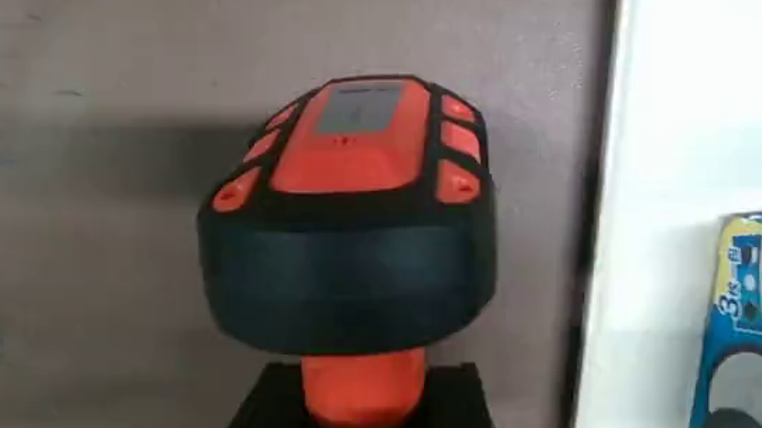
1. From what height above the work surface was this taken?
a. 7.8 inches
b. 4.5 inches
a. 7.8 inches
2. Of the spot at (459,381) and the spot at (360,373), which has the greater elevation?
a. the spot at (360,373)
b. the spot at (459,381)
a. the spot at (360,373)
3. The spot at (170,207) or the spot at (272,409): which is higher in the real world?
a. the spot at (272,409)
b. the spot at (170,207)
a. the spot at (272,409)
